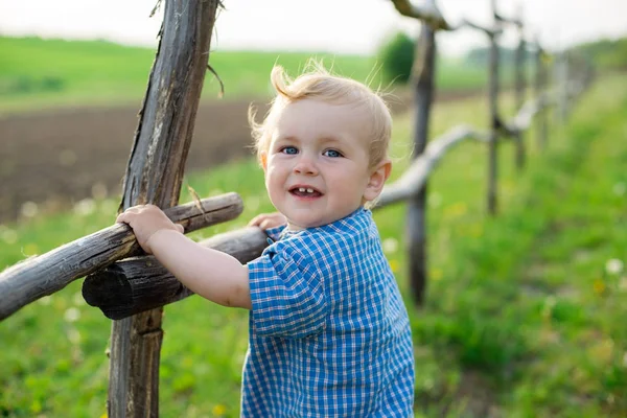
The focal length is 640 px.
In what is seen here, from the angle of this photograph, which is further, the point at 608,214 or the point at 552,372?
the point at 608,214

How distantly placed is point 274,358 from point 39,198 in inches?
292

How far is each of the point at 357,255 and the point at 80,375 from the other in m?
2.09

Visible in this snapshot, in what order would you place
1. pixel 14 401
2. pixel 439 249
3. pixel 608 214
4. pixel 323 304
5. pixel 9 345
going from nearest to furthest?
1. pixel 323 304
2. pixel 14 401
3. pixel 9 345
4. pixel 439 249
5. pixel 608 214

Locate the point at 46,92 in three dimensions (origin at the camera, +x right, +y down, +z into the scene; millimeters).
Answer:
(-12540, -5473, 29938)

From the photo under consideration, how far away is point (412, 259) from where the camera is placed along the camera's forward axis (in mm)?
3943

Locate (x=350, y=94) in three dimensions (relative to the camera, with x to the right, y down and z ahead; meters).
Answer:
(0.09, -0.28, 1.55)

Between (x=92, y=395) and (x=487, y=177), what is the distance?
173 inches

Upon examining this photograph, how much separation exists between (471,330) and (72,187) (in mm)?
6981

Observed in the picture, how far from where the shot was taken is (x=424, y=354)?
3.27 m

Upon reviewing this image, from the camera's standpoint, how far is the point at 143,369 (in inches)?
65.7

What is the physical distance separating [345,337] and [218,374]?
67.2 inches

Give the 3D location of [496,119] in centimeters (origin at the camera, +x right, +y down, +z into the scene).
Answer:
(180, -87, 624)

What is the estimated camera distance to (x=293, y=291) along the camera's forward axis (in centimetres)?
139

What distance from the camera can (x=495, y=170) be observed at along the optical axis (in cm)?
618

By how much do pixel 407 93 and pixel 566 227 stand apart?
30.2 metres

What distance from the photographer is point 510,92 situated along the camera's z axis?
28203 millimetres

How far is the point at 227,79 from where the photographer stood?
1582 inches

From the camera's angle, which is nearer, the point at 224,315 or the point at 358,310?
the point at 358,310

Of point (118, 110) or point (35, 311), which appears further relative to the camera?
point (118, 110)

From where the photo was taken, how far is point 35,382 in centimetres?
296

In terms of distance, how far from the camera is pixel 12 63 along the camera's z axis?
38.0m

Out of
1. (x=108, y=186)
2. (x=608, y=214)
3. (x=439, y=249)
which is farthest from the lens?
(x=108, y=186)
